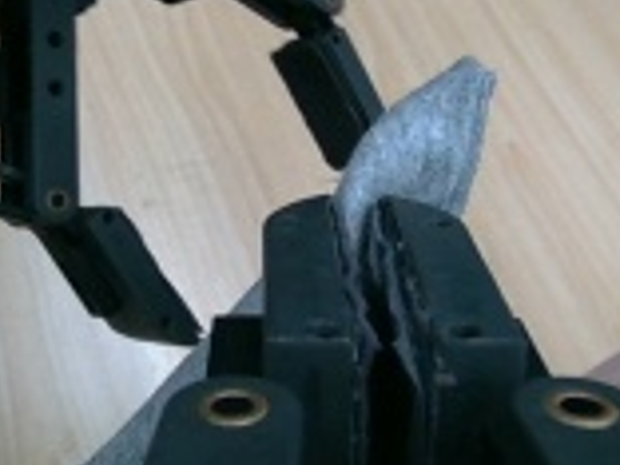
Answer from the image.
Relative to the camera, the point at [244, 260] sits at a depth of 41.0 cm.
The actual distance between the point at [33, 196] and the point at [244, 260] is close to 23.6 cm.
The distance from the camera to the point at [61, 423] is 34.3 cm.
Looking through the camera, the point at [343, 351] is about 7.7 cm away.
